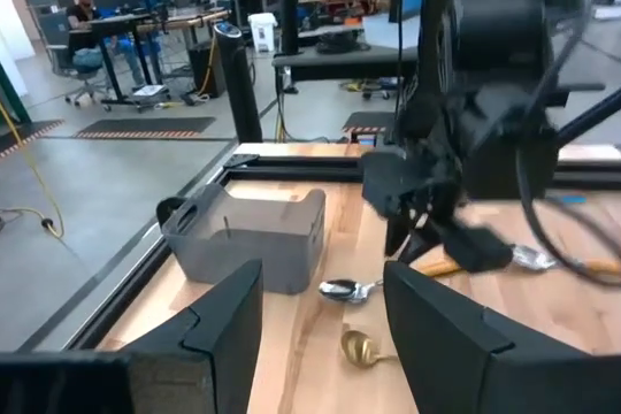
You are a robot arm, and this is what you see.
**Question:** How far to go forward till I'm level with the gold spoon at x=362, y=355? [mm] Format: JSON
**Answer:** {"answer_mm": 206}

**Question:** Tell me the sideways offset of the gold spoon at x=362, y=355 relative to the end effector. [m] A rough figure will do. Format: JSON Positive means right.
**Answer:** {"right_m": 0.06}

